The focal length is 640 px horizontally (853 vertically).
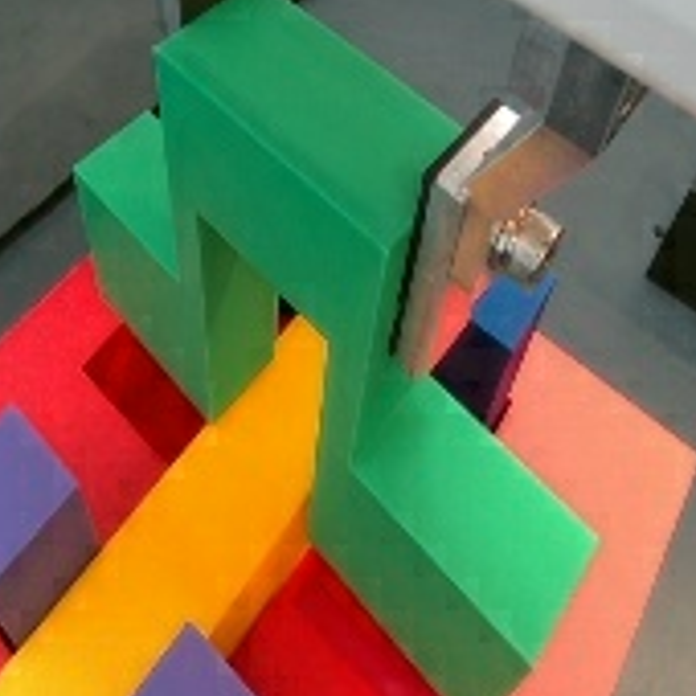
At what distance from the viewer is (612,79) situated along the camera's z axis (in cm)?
9.1

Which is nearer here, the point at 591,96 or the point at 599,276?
the point at 591,96

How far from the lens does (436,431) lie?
0.555 ft

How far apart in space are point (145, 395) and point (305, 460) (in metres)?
0.11

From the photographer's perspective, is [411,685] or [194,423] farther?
[194,423]

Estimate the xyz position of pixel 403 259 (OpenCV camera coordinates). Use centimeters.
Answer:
(1.0, -1.2, 12.3)

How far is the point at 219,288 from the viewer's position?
178 mm

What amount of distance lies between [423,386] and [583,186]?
270mm

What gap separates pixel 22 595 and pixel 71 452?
0.222 feet

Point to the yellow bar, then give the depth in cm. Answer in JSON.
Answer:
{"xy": [169, 583], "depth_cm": 17.7}

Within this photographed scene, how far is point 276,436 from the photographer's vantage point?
0.20 m

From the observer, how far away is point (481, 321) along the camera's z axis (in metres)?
0.20

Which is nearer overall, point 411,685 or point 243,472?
point 243,472

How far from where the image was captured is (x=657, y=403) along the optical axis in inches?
13.06

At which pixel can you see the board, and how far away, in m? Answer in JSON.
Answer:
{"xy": [599, 460], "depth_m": 0.246}

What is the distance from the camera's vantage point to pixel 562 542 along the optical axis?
159mm

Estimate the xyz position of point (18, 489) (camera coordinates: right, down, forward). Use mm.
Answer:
(-85, 27, 156)

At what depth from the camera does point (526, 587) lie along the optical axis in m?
0.15

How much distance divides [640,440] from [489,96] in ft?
0.78
